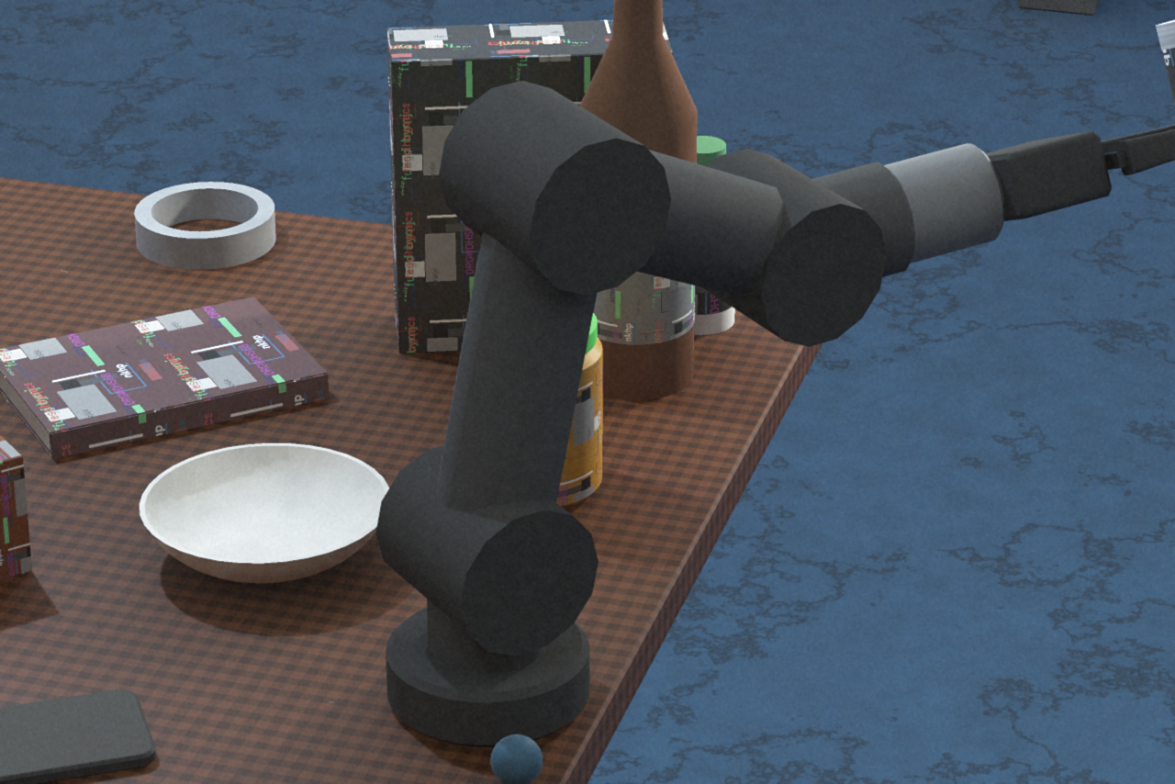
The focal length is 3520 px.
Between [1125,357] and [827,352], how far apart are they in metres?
0.370

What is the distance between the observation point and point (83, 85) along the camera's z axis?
5.181 meters

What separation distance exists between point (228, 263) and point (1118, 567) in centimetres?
168.6

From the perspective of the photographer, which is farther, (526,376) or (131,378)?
(131,378)

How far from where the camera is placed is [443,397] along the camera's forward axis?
2289 mm

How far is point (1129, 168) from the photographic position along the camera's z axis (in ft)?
6.612

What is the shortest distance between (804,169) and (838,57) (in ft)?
1.419

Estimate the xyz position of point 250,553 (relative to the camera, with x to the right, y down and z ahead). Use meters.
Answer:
(-0.201, 0.096, 2.097)

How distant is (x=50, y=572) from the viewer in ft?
6.838

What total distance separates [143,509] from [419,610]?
206mm

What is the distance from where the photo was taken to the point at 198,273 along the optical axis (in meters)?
2.460

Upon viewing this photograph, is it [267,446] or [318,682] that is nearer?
[318,682]

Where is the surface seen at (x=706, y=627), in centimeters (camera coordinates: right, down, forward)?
(12.8, 25.3, 378.6)

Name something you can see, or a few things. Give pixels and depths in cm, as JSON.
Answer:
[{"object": "bowl", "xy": [264, 510], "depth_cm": 214.1}]

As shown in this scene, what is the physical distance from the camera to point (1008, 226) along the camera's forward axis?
4.728 metres

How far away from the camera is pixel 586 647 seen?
6.375 ft

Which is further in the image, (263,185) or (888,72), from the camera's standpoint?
(888,72)

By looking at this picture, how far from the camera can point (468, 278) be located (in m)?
2.326
